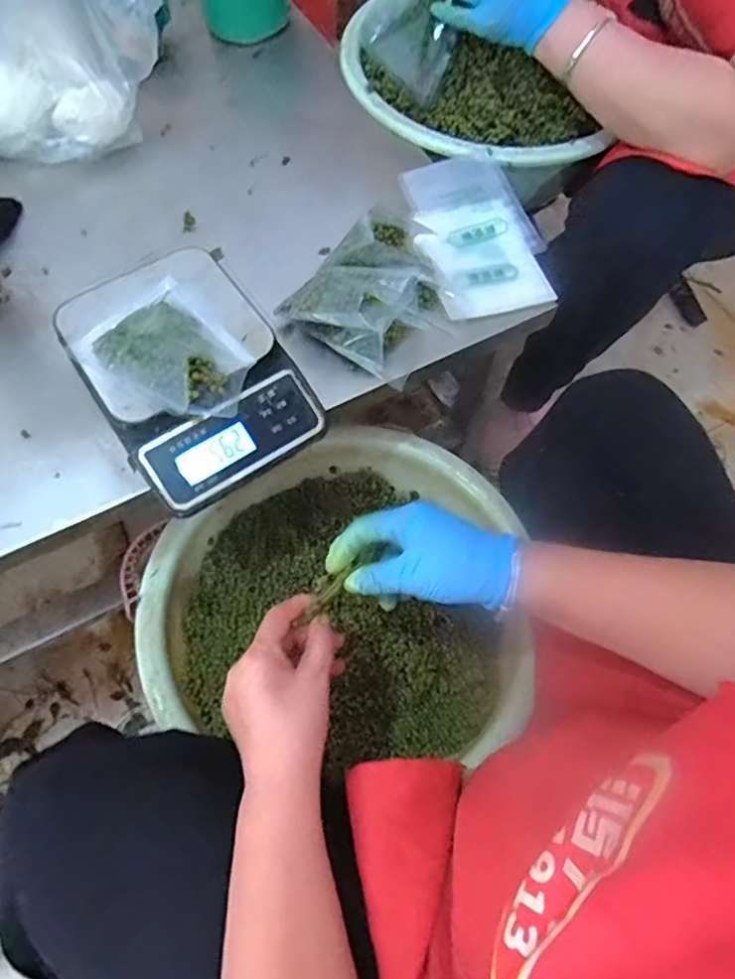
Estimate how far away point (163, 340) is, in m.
0.44
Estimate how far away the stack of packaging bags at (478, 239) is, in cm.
58.6
